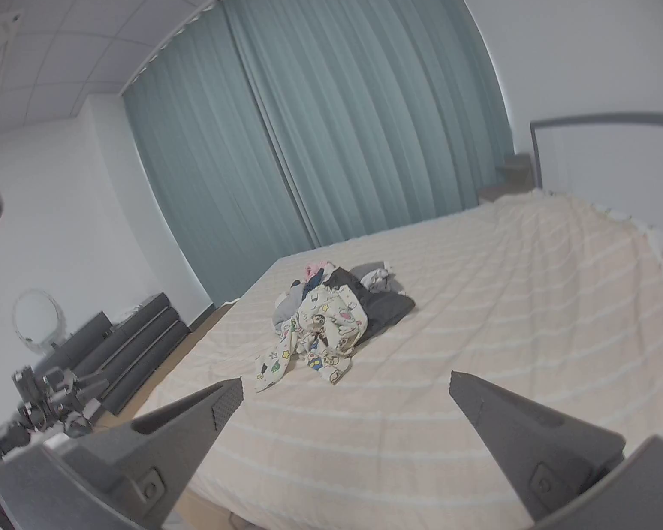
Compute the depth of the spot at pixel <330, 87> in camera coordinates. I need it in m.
Somewhere near 1.35 m.
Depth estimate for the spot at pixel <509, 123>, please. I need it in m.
About 1.15 m.
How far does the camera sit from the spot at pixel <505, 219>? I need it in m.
0.83 m from the camera.
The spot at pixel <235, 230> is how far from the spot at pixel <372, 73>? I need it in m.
It's about 1.78 m.
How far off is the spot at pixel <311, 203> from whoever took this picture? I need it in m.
Approximately 1.77 m.
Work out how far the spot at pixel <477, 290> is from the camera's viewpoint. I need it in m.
About 0.58 m.
